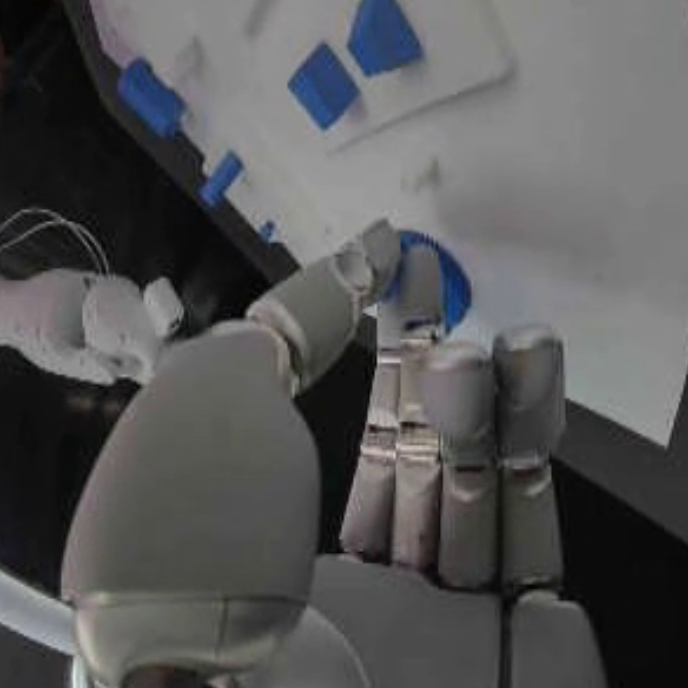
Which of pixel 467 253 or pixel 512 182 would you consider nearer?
pixel 512 182

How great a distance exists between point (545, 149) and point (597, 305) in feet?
0.201

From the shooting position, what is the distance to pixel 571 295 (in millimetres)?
120

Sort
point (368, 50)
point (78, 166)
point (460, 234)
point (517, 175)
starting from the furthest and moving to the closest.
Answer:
point (78, 166), point (460, 234), point (517, 175), point (368, 50)

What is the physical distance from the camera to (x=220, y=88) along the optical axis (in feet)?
0.598

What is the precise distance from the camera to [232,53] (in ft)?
0.476

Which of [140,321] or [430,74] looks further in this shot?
[140,321]

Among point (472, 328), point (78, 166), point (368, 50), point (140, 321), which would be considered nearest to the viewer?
point (368, 50)

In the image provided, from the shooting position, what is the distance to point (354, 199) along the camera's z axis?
191 mm

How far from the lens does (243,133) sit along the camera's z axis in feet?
0.673

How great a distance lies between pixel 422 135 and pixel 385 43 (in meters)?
0.047

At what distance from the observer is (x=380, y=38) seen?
74 mm

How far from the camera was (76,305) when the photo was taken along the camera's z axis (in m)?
0.345

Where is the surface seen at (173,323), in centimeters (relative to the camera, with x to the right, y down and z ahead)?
(-21.2, -2.3, 36.5)

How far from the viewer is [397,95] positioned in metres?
0.103

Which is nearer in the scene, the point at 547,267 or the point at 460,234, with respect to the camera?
the point at 547,267

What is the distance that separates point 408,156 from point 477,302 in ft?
0.271

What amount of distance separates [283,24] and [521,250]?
0.129 m

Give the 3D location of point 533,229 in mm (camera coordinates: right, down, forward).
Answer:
(76, -38, 113)

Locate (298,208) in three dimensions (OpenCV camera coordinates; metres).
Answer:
(-0.036, -0.087, 0.247)

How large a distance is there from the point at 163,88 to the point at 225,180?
10.5 cm

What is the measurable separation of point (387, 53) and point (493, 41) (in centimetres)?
3.1

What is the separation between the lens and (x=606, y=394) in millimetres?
138
